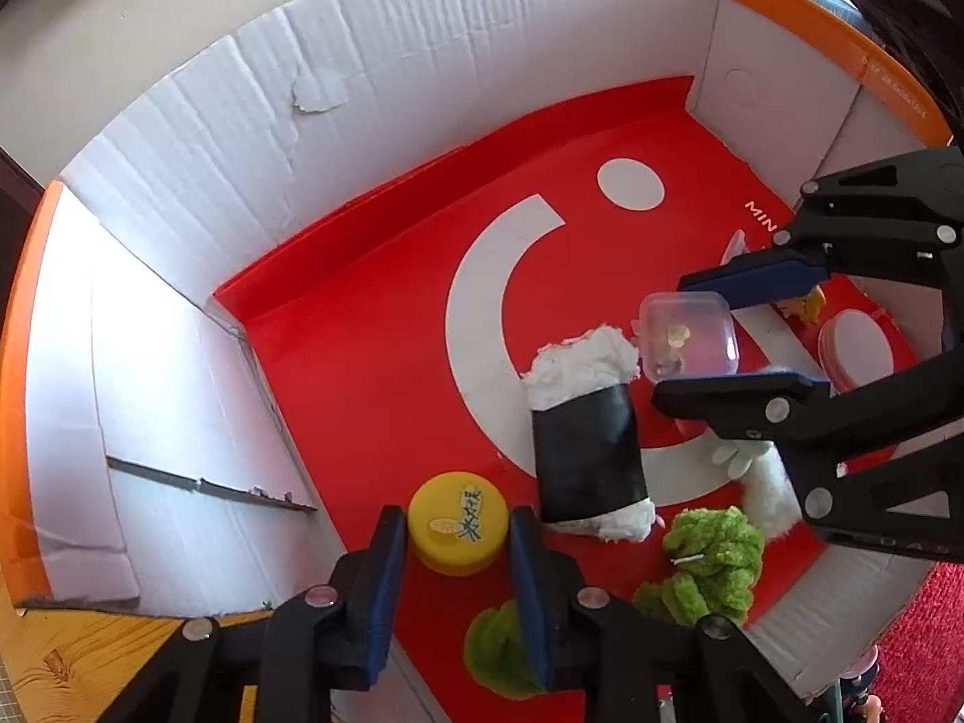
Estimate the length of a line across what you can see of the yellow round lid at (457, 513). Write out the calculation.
Real size: about 3.0 cm
Edge pixels: (457, 471), (457, 575)
Size in pixels = 575 - 471 = 104 px
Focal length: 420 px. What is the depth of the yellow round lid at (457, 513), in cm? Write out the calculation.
Distance from the camera = focal length * real size / size in pixels = 420 * 3.0 / 104 = 12.1 cm
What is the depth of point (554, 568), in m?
0.09
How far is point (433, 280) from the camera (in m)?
0.17
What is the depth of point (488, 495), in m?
0.12
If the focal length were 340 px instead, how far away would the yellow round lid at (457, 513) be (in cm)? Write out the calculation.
Distance from the camera = focal length * real size / size in pixels = 340 * 3.0 / 104 = 9.8 cm
